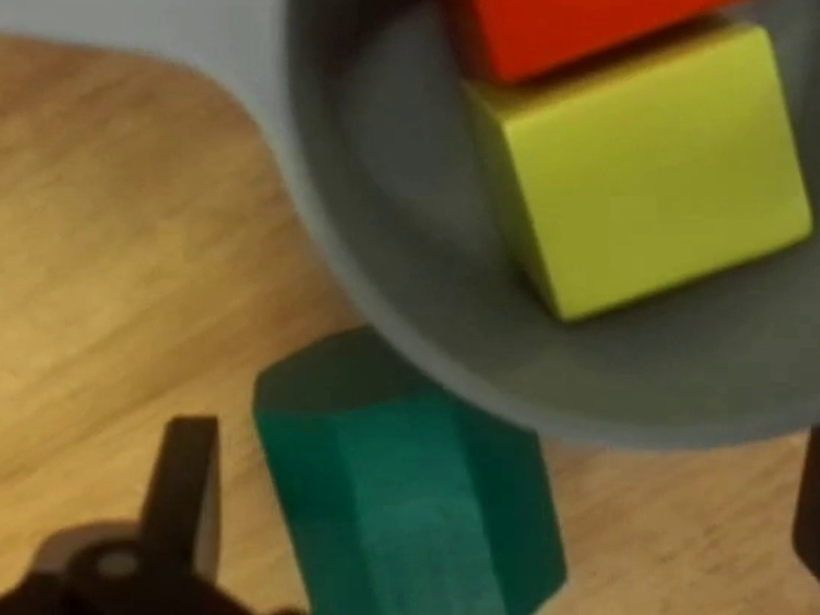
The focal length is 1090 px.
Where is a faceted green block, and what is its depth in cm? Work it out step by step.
Location: (409, 473)
Edge pixels: (288, 525), (539, 449)
Size in the image = √((539 - 288)² + (525 - 449)²) = 262 px
Physical size ≈ 3.7 cm
Depth = focal length × physical size / size in the image = 1090 × 3.7 / 262 = 15.4 cm
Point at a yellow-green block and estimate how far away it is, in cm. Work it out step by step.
Location: (639, 153)
Edge pixels: (617, 61), (670, 287)
Size in the image = √((670 - 617)² + (287 - 61)²) = 232 px
Physical size ≈ 2.9 cm
Depth = focal length × physical size / size in the image = 1090 × 2.9 / 232 = 13.6 cm
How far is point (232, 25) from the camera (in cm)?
10.4
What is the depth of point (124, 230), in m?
0.17
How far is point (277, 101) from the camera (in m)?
0.11
